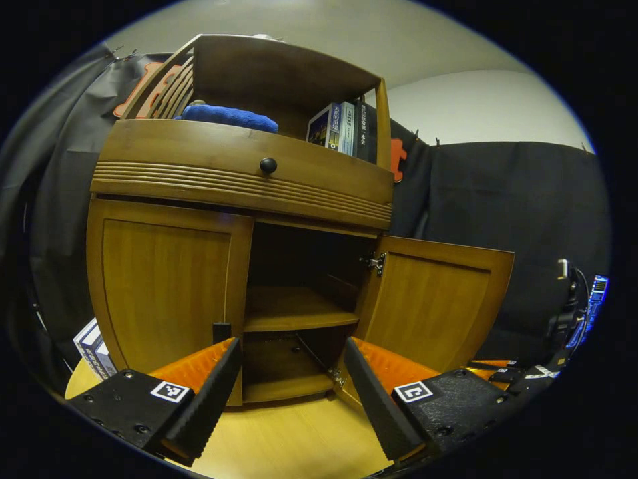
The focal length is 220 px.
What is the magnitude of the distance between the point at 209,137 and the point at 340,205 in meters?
0.246

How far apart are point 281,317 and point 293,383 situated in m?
0.309

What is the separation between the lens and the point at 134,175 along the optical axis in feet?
0.675

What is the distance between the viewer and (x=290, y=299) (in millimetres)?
517

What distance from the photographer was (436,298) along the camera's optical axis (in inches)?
11.10

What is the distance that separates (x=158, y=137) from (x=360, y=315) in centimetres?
54.3

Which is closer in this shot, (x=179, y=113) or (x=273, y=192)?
(x=273, y=192)

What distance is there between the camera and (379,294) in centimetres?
40.2

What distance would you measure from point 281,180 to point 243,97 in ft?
1.948

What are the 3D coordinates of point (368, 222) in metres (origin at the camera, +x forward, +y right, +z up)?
(0.389, 0.092, 0.035)

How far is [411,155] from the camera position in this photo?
979 mm

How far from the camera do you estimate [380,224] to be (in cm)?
40.3

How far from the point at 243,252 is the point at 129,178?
0.222m

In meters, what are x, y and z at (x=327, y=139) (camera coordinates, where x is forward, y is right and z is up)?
(0.506, 0.028, 0.297)

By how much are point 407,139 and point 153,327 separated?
1294 mm

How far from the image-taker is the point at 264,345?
678 millimetres

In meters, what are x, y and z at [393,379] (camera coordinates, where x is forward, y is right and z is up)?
(0.086, 0.043, -0.084)

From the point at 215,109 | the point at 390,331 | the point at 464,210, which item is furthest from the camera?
the point at 464,210

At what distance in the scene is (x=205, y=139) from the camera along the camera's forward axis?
0.250 m

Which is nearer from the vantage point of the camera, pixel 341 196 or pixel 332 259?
pixel 341 196

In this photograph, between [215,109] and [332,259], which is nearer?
[215,109]

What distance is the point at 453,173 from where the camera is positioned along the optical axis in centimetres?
89.4

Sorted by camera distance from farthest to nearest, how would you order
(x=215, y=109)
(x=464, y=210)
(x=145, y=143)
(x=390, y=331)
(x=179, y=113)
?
(x=464, y=210)
(x=179, y=113)
(x=390, y=331)
(x=215, y=109)
(x=145, y=143)
